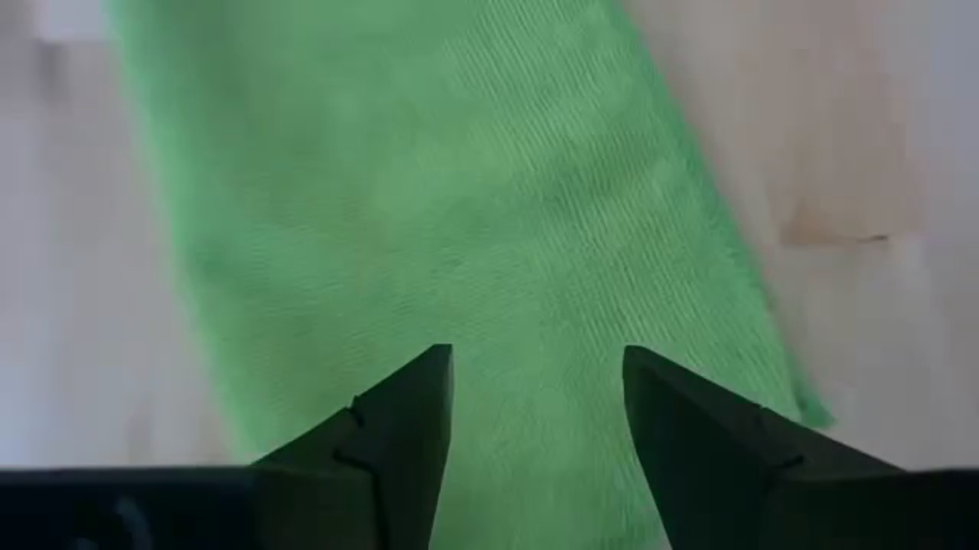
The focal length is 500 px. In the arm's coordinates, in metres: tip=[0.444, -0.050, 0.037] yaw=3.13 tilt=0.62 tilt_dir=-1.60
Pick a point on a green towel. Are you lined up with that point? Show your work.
Green towel: pixel (430, 165)
Where the gripper would land if lowered vertically: (529, 376)
Gap right in the image ≈ -0.029 m
Gap up in the image ≈ 0.062 m
Image right, in the arm's axes = (cos(yaw), sin(yaw)) = (cos(3.13), sin(3.13)) = (-1.000, 0.012)
Image up, in the arm's axes = (-sin(yaw), cos(yaw)) = (-0.012, -1.000)
Move = gap right × image right + gap up × image up = -0.029 × (-1.000, 0.012) + 0.062 × (-0.012, -1.000) = (0.028, -0.062) m
New position = tip + move = (0.444, -0.050) + (0.028, -0.062) = (0.472, -0.112) m
Distance to move = √(0.028² + (-0.062)²) = 0.068 m
Lined up (within 0.02 m)? 0.068 ≥ 0.02, so no
